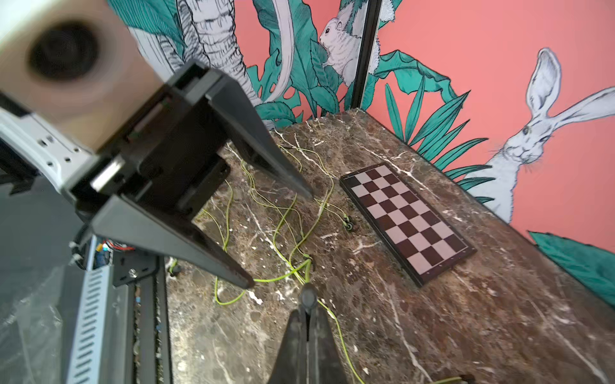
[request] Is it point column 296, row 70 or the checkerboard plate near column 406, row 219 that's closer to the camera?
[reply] The checkerboard plate near column 406, row 219
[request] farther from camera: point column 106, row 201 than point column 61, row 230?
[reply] No
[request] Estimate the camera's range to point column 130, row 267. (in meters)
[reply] Roughly 0.399 metres
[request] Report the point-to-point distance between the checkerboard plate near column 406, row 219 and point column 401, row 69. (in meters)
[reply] Roughly 0.464 metres
